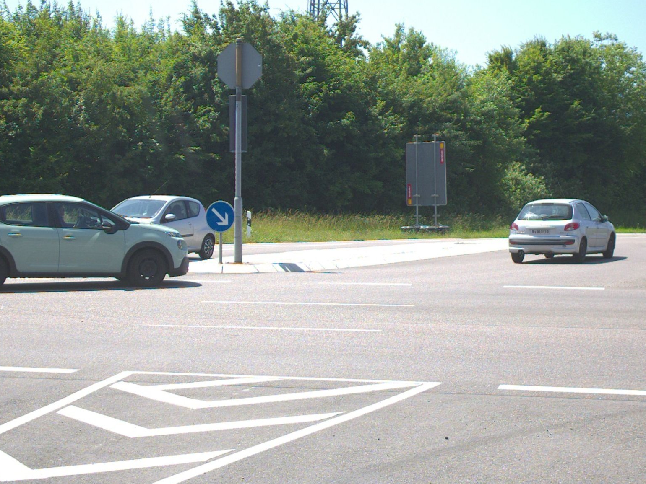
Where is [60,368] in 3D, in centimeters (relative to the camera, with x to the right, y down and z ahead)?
(-241, 115, 1318)

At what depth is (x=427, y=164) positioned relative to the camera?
62560mm

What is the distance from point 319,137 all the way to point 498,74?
1336 centimetres

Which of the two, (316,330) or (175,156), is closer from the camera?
(316,330)

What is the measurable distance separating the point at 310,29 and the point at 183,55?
5948 mm

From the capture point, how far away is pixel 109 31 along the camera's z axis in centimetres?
6120

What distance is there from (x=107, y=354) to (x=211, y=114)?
48.1m

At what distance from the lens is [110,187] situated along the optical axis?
59.0 m

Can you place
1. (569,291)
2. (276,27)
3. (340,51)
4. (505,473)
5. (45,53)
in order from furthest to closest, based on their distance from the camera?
1. (340,51)
2. (276,27)
3. (45,53)
4. (569,291)
5. (505,473)

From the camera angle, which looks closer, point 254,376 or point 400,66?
point 254,376

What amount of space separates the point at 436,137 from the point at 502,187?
30.2ft

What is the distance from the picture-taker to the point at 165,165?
58034 millimetres

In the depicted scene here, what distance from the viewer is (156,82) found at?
59.9 meters

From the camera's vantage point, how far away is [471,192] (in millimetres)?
74230

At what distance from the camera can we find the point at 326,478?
8103mm

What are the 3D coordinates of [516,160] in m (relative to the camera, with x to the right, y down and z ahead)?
(10.15, -4.27, 75.42)

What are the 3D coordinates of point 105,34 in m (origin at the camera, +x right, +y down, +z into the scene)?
(-9.75, -9.27, 64.34)

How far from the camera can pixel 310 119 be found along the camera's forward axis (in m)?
62.7

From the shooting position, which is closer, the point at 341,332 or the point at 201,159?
the point at 341,332

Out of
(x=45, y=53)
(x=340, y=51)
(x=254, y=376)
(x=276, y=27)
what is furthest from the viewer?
(x=340, y=51)

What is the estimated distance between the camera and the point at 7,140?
56116 millimetres

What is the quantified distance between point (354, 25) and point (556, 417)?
208 ft

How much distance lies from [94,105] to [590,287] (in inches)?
1529
